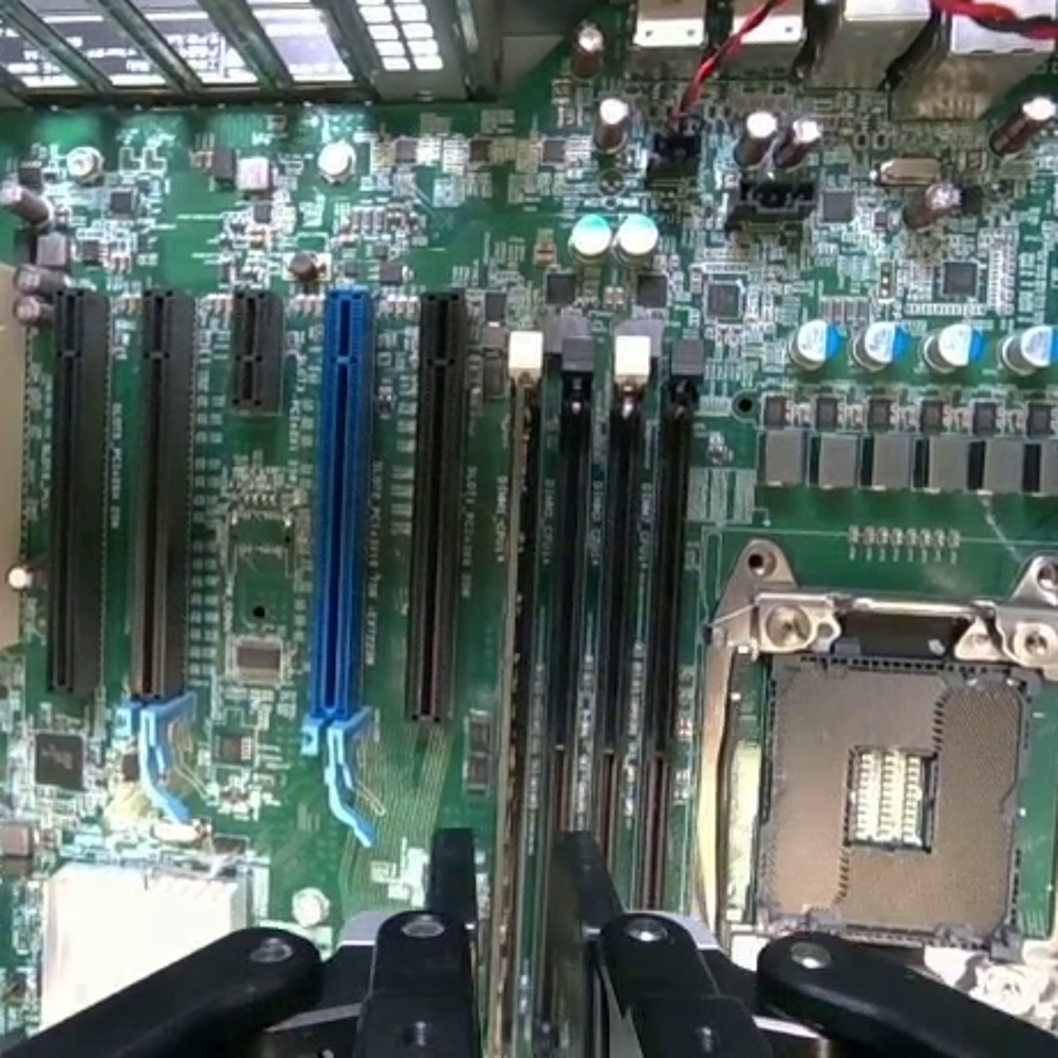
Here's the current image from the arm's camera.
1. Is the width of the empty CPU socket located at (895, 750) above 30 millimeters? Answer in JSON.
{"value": true}
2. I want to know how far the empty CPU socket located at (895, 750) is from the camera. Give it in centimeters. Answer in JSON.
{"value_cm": 18.5}
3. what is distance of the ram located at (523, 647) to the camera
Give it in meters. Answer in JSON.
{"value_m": 0.193}
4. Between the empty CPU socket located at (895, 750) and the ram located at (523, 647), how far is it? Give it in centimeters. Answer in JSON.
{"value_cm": 7.9}
